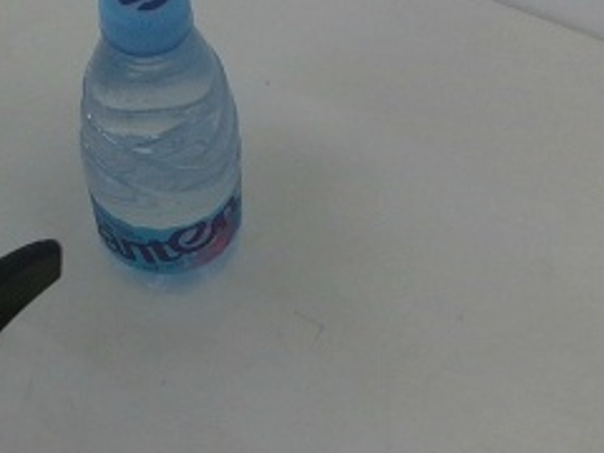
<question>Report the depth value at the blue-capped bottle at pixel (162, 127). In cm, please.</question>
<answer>The camera is 40.3 cm from the blue-capped bottle at pixel (162, 127).</answer>
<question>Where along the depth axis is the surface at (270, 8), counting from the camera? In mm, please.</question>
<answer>It's roughly 614 mm from the lens.</answer>
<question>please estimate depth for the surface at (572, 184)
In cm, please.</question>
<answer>That's 56.2 cm.</answer>
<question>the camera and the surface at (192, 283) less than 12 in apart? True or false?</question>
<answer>False</answer>
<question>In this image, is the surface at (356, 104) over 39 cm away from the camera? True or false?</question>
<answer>True</answer>
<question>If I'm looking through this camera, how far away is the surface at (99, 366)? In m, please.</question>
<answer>About 0.489 m from the camera.</answer>
